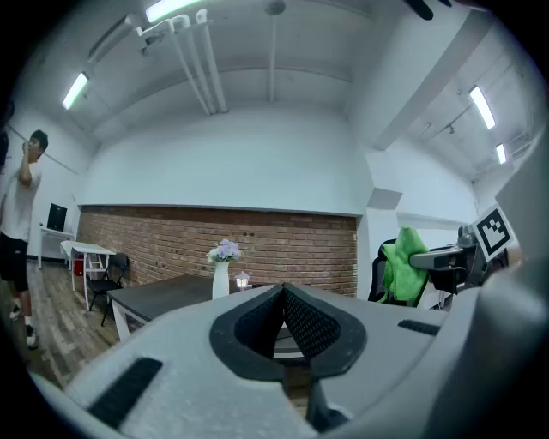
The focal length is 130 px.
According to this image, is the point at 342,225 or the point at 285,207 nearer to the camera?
the point at 285,207

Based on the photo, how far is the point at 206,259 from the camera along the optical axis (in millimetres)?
1115

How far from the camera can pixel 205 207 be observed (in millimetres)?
1136

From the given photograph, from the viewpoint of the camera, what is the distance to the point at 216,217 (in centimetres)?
121.1

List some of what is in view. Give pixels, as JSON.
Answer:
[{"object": "green cloth", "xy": [401, 266]}]

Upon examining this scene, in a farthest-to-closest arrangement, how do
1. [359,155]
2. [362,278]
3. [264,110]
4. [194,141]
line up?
[264,110]
[194,141]
[359,155]
[362,278]

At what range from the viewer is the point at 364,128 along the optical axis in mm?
1155

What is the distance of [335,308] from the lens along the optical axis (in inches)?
2.48

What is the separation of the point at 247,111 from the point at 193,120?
77.8cm

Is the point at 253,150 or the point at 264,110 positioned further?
the point at 264,110

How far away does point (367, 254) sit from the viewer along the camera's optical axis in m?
1.032

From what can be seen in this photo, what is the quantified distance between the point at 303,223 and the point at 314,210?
180mm

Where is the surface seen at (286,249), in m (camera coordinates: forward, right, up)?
(1.171, 0.066, -0.275)

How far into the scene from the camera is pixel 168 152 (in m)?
1.222

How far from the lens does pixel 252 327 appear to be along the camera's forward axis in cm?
6.3

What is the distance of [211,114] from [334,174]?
180.8 centimetres

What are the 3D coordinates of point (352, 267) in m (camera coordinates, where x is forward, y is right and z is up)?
(1.151, 0.739, -0.470)

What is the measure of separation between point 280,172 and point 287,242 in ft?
2.172
